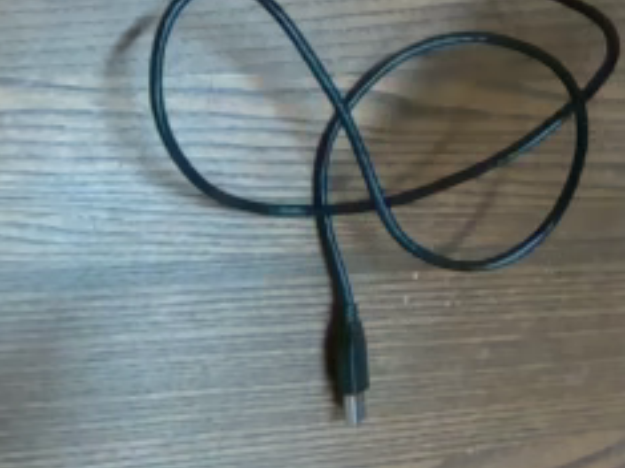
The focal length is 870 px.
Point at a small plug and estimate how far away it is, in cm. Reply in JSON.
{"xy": [347, 344], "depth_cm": 35.3}
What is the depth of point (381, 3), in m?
0.370
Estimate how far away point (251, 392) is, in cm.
34.6
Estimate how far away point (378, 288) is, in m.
0.365
